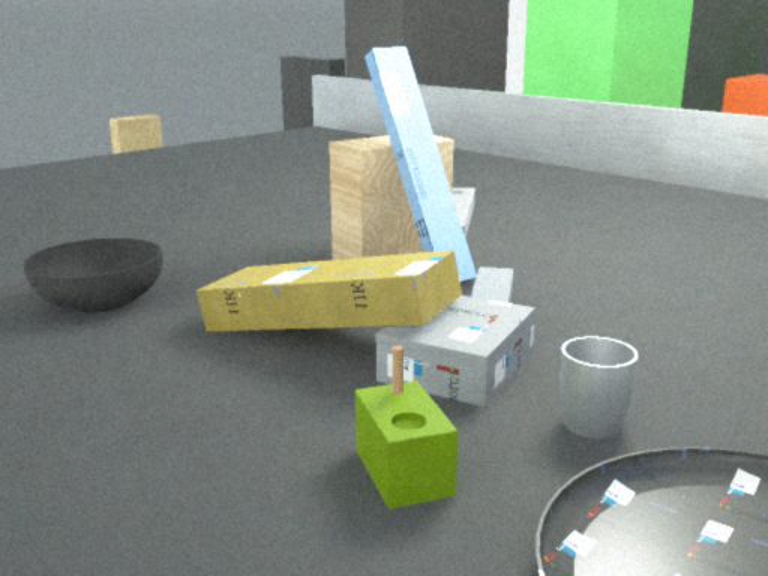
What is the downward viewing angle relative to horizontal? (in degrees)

About 20 deg

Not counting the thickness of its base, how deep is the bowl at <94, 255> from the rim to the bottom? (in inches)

About 1.7 inches

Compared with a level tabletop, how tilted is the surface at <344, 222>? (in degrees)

About 90 deg

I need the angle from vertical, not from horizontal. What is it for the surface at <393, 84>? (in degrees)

About 31 deg

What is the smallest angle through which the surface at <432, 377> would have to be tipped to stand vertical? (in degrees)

About 0 deg

